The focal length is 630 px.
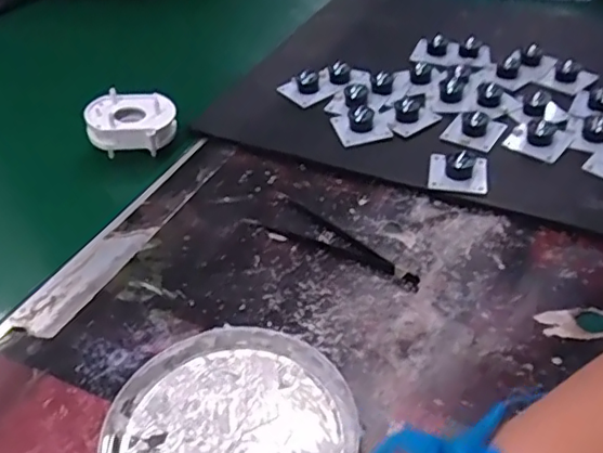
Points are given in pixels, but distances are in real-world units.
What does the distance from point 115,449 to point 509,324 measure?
0.234 meters

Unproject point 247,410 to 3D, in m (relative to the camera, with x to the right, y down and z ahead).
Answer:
(-0.029, 0.100, 0.345)

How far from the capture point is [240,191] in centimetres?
48.8

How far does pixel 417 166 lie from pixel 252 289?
0.562 ft

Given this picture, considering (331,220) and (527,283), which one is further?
(331,220)

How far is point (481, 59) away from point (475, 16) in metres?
0.292

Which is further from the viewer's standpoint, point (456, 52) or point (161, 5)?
point (161, 5)

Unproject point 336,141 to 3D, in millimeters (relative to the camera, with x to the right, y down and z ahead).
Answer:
(29, -71, 526)

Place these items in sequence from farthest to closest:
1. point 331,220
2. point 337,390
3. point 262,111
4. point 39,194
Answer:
point 39,194 → point 262,111 → point 331,220 → point 337,390

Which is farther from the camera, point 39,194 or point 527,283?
point 39,194

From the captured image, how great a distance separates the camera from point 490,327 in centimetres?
37.9

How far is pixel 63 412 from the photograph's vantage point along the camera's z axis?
0.348m

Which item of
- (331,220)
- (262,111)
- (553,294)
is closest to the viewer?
(553,294)

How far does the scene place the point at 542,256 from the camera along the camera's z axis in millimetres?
423

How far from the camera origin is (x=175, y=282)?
419mm

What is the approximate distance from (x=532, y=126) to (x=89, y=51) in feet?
2.102

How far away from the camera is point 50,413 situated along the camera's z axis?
1.140 ft

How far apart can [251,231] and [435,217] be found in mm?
133

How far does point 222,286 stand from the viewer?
41.4 cm

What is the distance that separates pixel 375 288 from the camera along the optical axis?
1.334 feet

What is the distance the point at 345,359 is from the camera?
1.203ft

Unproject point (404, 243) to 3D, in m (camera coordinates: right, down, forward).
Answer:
(0.072, 0.012, 0.437)

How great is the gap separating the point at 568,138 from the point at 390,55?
0.215 m
